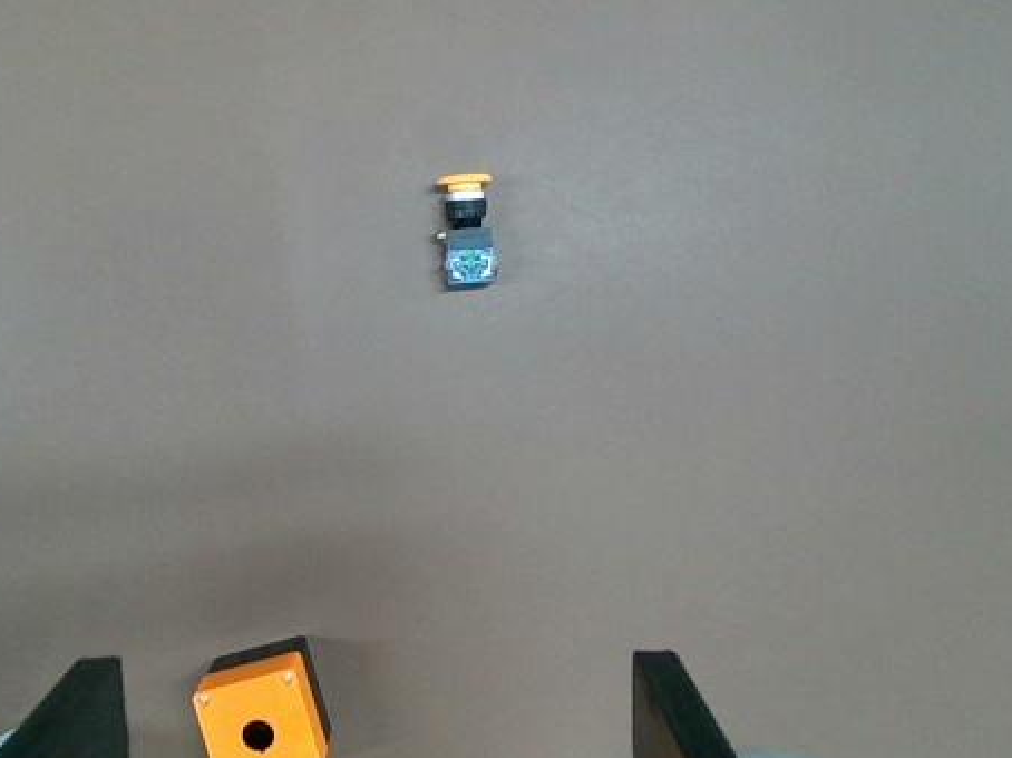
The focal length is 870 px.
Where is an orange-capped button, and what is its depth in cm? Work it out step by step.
Position in the image: (469, 239)
Edges: (462, 175), (470, 286)
Span in pixels = √((470 − 462)² + (286 − 175)²) = 111 px
Real span ≈ 7.7 cm
Distance = focal length × real span / span in pixels = 870 × 7.7 / 111 = 60.4 cm
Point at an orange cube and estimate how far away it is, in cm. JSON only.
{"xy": [264, 721], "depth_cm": 57.6}
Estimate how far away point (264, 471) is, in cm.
62.9
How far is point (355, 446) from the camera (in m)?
0.629
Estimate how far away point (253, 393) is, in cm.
62.5
